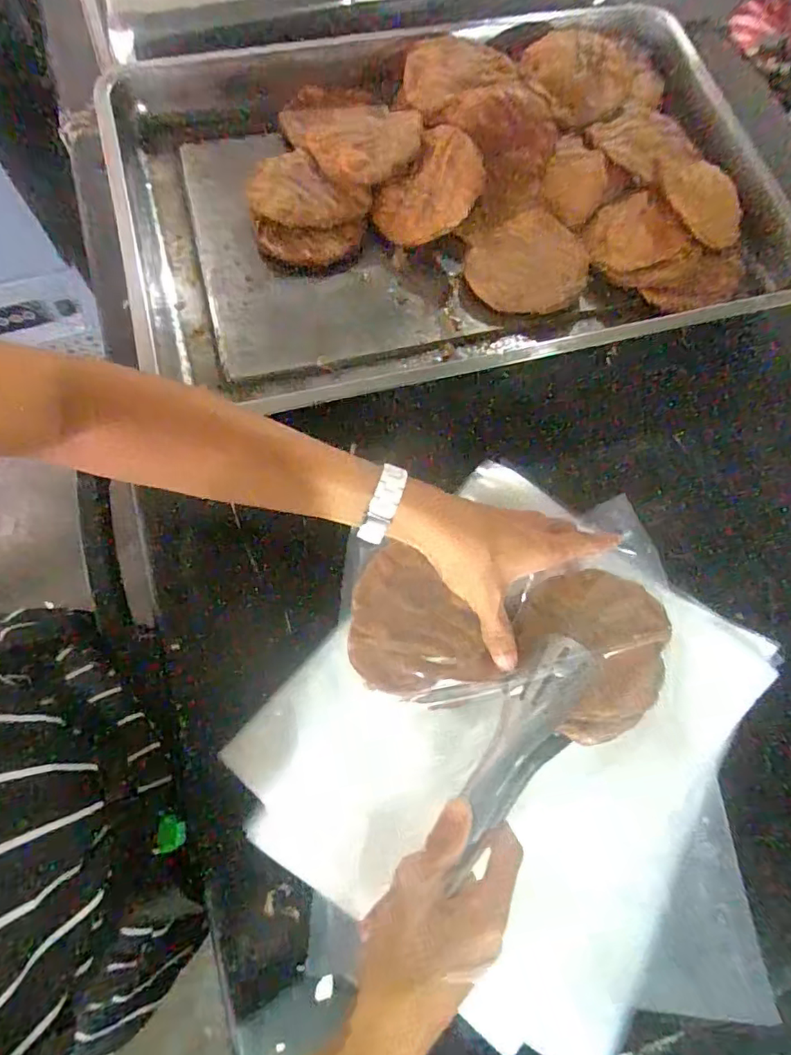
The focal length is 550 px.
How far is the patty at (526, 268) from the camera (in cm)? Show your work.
Endpoints: (463, 262), (589, 262)
True size ≈ 11.4 cm
Size in the image = 589 - 463 = 126 px
Distance = focal length × true size / size in the image = 550 × 11.4 / 126 = 49.8 cm
